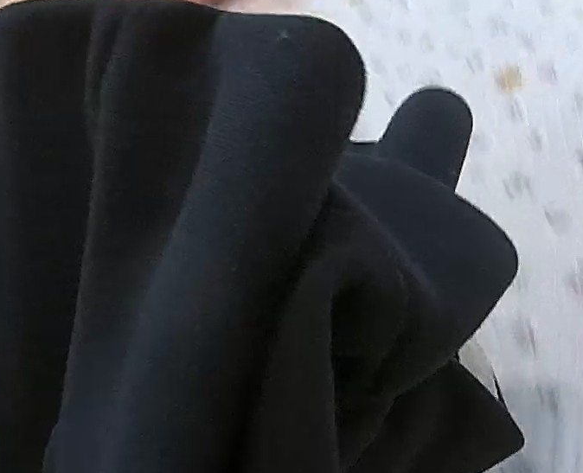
- Compare the depth of the point at column 543, row 190 and the point at column 511, row 376. Which is farther?
(A) the point at column 511, row 376
(B) the point at column 543, row 190
- (B) the point at column 543, row 190
- Estimate the camera's range to the point at column 504, row 214.
(A) 172 millimetres
(B) 371 millimetres
- (B) 371 millimetres
- please estimate depth for the point at column 548, row 442
(A) 64 millimetres
(B) 276 millimetres
(C) 31 millimetres
(D) 133 millimetres
- (B) 276 millimetres
- How far into the scene is the point at column 528, row 53, counting from the camera?
(A) 113 millimetres
(B) 891 millimetres
(C) 447 millimetres
(D) 225 millimetres
- (C) 447 millimetres
- dist the point at column 548, row 442 to the point at column 569, row 147?
(A) 186 millimetres
(B) 405 millimetres
(C) 881 millimetres
- (A) 186 millimetres
- What depth does the camera see the point at column 569, row 147 at?
(A) 180 millimetres
(B) 87 millimetres
(C) 42 millimetres
(D) 374 millimetres
- (D) 374 millimetres
- depth from camera for the point at column 454, row 9
(A) 355 millimetres
(B) 532 millimetres
- (B) 532 millimetres
- Not the pixel distance, the real one: how far is the point at column 504, row 214 from the point at column 454, row 9?
(A) 246 millimetres
(B) 453 millimetres
- (A) 246 millimetres
